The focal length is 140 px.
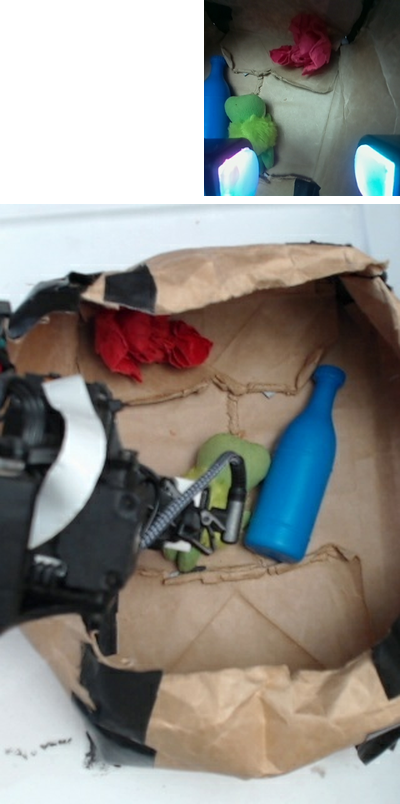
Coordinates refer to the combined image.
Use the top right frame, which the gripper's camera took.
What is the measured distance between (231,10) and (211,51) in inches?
2.34

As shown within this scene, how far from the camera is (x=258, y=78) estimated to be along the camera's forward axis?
0.536ft

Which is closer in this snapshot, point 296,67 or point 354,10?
point 354,10

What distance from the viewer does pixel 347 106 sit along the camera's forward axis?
141mm

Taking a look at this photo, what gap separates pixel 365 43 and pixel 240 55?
145 millimetres

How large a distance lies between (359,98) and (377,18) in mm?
68

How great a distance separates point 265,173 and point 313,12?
168mm

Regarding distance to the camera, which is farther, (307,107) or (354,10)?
(307,107)

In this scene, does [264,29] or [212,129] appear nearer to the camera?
[212,129]

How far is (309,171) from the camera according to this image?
136mm

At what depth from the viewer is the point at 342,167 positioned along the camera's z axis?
125mm

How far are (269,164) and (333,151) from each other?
6.6 centimetres

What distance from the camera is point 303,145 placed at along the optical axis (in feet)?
0.468

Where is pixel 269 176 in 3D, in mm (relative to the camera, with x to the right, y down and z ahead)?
(-34, 80, 133)

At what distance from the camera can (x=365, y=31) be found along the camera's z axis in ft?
0.354

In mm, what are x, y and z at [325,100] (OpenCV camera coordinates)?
(27, 3, 153)

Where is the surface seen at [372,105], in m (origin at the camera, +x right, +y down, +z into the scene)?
(0.061, 0.006, 0.114)

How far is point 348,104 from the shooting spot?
14.1cm

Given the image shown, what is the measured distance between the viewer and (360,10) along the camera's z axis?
0.098 meters

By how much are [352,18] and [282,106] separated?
11.1cm

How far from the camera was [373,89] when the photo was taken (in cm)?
11.4
